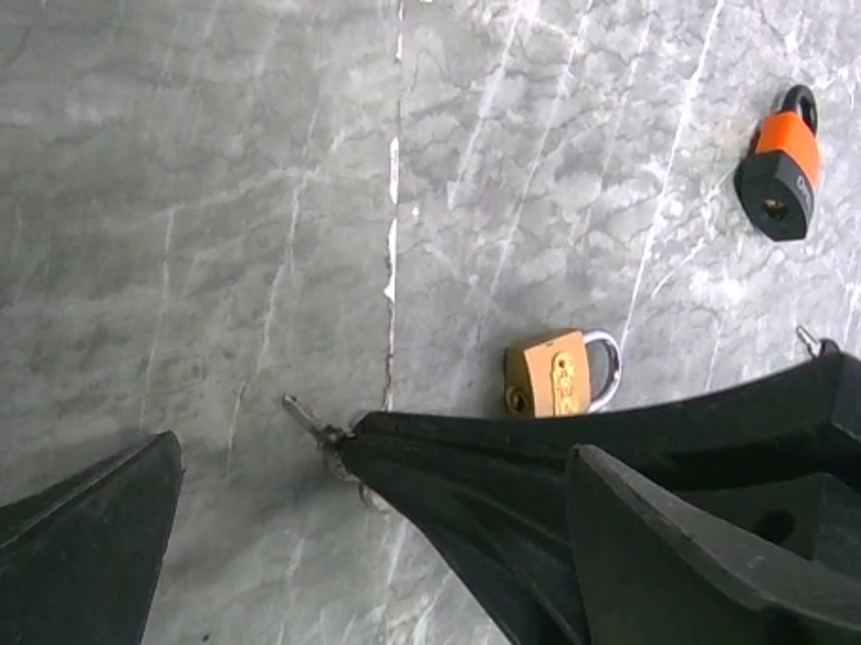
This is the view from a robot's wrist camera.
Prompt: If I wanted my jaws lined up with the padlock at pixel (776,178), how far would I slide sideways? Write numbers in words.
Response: right one hundred sixty-eight millimetres

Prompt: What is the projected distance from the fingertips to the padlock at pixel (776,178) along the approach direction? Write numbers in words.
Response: one hundred eighty-six millimetres

